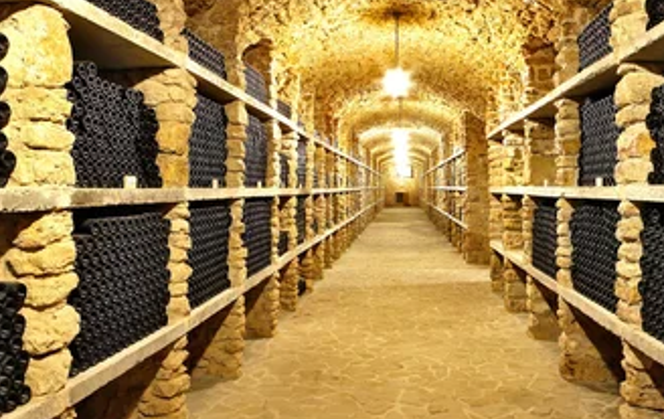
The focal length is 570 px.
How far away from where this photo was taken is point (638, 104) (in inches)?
183

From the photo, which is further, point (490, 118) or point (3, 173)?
point (490, 118)

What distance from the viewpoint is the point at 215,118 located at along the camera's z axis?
676cm

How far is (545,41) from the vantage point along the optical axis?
8205mm

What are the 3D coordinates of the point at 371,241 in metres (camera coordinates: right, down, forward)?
(1.62, 1.24, 22.07)

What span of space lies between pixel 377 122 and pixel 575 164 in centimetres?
1723

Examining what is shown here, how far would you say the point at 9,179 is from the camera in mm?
3373

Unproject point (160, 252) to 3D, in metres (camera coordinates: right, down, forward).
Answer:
(-1.46, 0.37, 5.21)

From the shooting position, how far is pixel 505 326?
8787mm

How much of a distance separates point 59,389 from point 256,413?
2.61 m

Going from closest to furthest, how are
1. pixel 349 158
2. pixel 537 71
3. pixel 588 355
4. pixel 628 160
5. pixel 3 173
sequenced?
pixel 3 173 < pixel 628 160 < pixel 588 355 < pixel 537 71 < pixel 349 158

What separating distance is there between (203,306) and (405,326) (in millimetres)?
4026

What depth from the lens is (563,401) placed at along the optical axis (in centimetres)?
576

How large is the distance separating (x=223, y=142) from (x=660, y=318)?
5.05 meters

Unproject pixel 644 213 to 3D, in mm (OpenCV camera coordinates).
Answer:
(2751, 35, 4739)

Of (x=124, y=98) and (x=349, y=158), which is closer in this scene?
(x=124, y=98)

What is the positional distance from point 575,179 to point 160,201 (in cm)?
475

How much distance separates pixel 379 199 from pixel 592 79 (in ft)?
110

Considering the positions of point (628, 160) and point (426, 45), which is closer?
point (628, 160)

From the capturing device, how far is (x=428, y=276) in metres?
13.6

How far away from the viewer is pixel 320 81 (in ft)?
44.7

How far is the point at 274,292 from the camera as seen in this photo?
8829 millimetres

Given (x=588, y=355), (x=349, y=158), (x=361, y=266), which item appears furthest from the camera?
(x=349, y=158)
